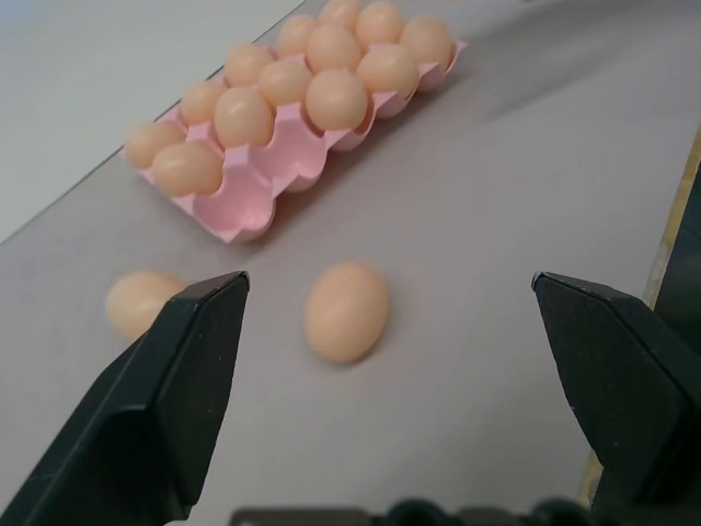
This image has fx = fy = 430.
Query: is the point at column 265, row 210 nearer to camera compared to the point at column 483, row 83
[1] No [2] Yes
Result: 2
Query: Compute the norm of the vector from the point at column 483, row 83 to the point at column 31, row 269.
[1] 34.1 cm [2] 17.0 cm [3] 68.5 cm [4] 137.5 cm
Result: 1
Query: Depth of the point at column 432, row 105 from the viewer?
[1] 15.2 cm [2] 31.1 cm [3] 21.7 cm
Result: 2
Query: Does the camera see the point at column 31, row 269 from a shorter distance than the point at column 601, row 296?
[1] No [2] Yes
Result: 1
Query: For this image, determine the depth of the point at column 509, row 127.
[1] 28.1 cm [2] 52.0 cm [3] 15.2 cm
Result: 1
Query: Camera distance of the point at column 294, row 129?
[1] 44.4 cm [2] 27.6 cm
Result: 2
